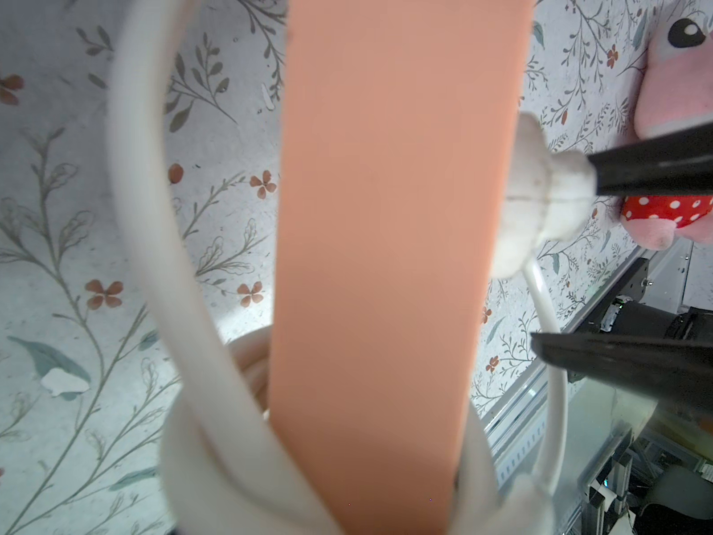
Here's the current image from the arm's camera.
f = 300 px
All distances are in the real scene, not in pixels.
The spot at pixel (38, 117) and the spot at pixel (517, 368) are 396 mm apart.
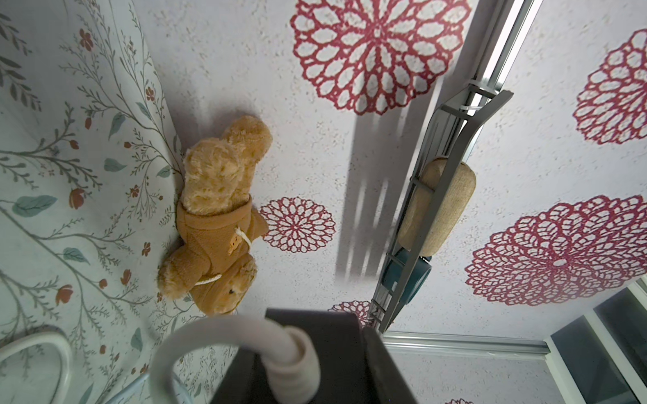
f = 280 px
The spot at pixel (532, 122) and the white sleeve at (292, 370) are 476 mm apart.
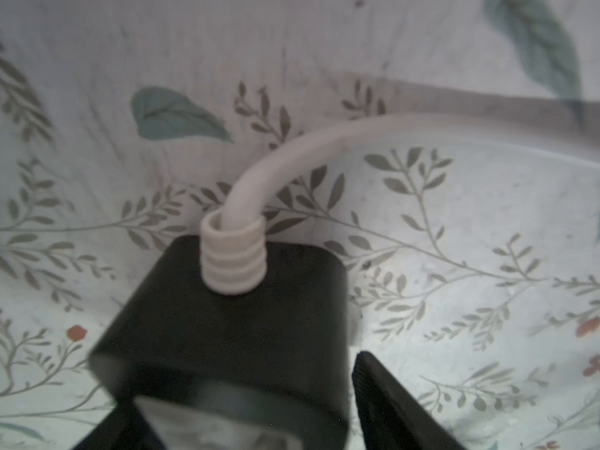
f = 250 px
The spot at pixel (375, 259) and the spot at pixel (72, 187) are 90 mm apart.
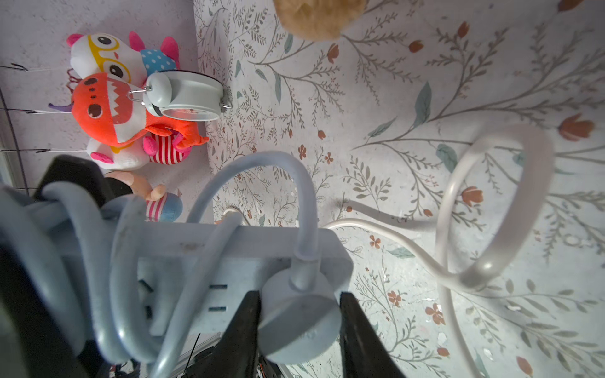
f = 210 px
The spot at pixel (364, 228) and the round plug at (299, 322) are 156 mm apart.
